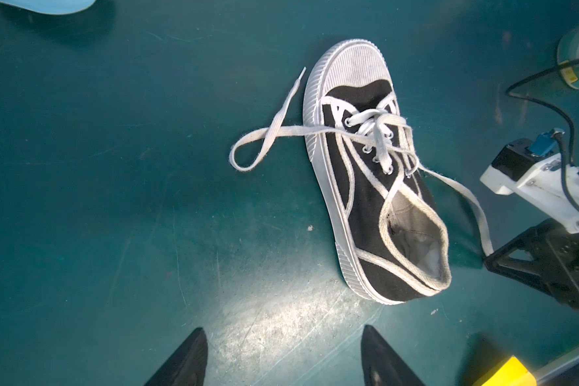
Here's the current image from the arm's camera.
lateral correction for the shoe seen at (x=371, y=247): right by 7.6 centimeters
gripper advance to level with the shoe seen at (x=371, y=247): 8.9 centimeters
